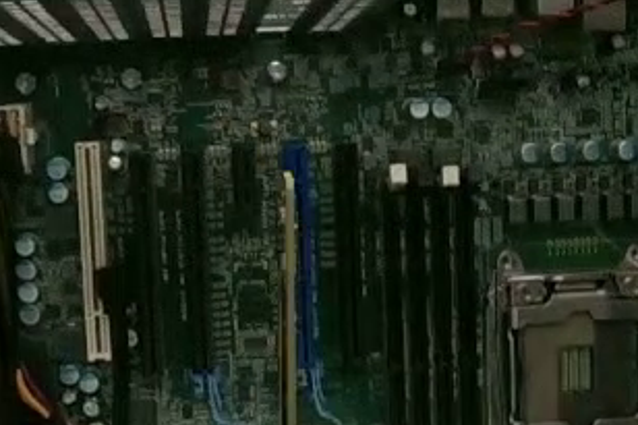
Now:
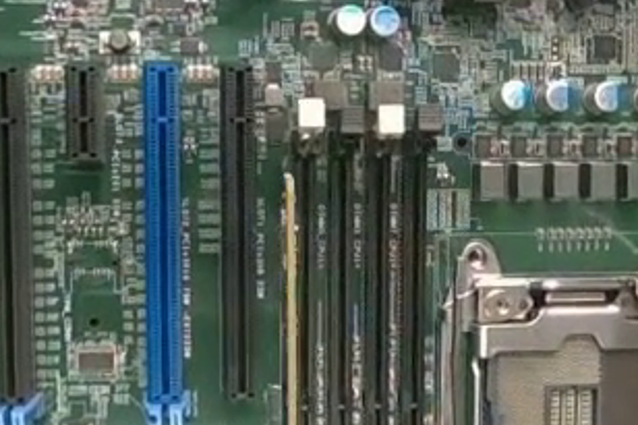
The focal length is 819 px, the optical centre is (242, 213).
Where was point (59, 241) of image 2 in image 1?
[227, 263]
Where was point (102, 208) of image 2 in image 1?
[256, 239]
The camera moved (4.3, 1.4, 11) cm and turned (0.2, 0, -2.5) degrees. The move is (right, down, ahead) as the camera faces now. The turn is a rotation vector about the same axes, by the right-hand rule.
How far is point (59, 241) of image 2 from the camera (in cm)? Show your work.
In image 1: (227, 263)
Lens distortion: small
With the camera's turn undone = (227, 263) rotated by (-0.2, 0, 2.5) degrees = (225, 265)
Shift in x = 225 - 59 = 166 px
Pixels from centre = 225 - 242 = -17 px
Depth = (focal length * move right - pixels from centre * move ahead) / shift = (819 * 4.3 - (-17) * 11) / 166 = (3521.7 - (-187)) / 166 = 3708.7 / 166 = 22.3 cm
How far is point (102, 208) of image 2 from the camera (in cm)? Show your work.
In image 1: (256, 239)
Lens distortion: small
With the camera's turn undone = (256, 239) rotated by (-0.2, 0, 2.5) degrees = (255, 242)
Shift in x = 255 - 102 = 153 px
Pixels from centre = 255 - 242 = 13 px
Depth = (focal length * move right - pixels from centre * move ahead) / shift = (819 * 4.3 - 13 * 11) / 153 = (3521.7 - 143) / 153 = 3378.7 / 153 = 22.1 cm
